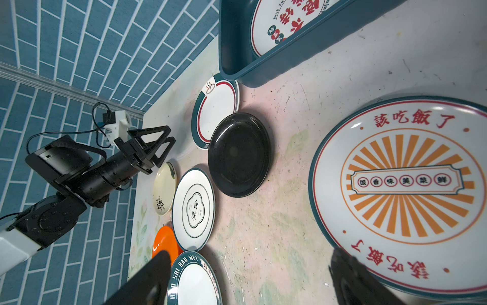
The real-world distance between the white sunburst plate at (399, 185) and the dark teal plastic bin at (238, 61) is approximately 318 millimeters.
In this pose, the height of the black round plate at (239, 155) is 27 millimeters.
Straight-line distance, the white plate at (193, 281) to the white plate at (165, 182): 291 millimeters.
